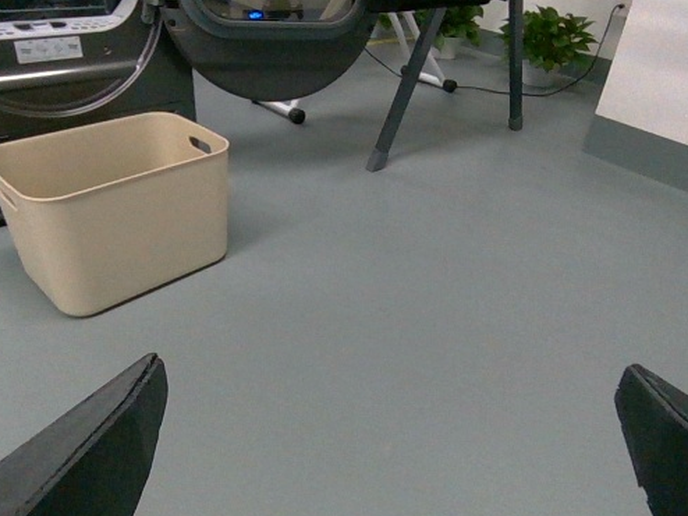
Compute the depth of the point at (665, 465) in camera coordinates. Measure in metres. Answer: 0.086 metres
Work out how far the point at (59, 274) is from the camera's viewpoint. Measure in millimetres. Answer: 916 millimetres
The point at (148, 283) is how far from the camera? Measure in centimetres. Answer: 102.8 centimetres
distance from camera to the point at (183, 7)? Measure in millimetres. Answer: 1134 millimetres
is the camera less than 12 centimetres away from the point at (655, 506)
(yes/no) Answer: Yes
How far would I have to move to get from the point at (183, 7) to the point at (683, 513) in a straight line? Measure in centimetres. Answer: 124.4 centimetres
